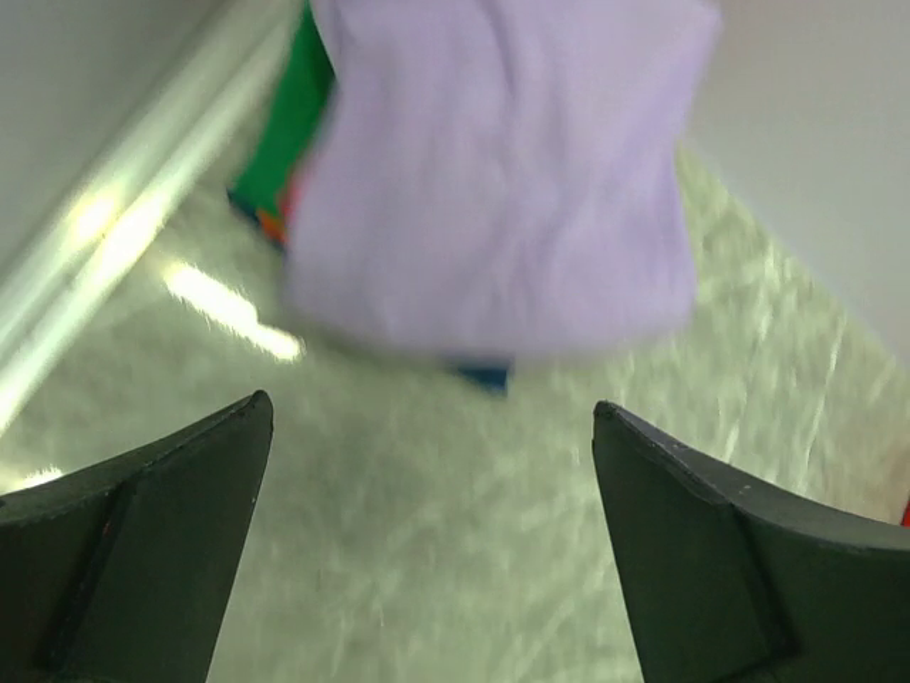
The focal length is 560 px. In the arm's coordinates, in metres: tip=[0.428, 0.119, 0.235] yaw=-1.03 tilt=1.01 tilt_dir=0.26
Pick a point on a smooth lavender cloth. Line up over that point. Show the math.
Smooth lavender cloth: pixel (488, 212)
Spot straight below the gripper: (305, 393)
Error right in the image ≈ 0.056 m
Error up in the image ≈ 0.083 m
Image right, in the arm's axes = (cos(yaw), sin(yaw)) = (cos(-1.03), sin(-1.03)) = (0.515, -0.857)
Image up, in the arm's axes = (-sin(yaw), cos(yaw)) = (0.857, 0.515)
Move = error right * image right + error up * image up = 0.056 * (0.515, -0.857) + 0.083 * (0.857, 0.515) = (0.100, -0.005) m
New position = tip + move = (0.428, 0.119) + (0.100, -0.005) = (0.528, 0.114) m
Length of the move = sqrt(0.100^2 + (-0.005)^2) = 0.100 m
Lined up already (within 0.02 m)? 0.100 >= 0.02, so no
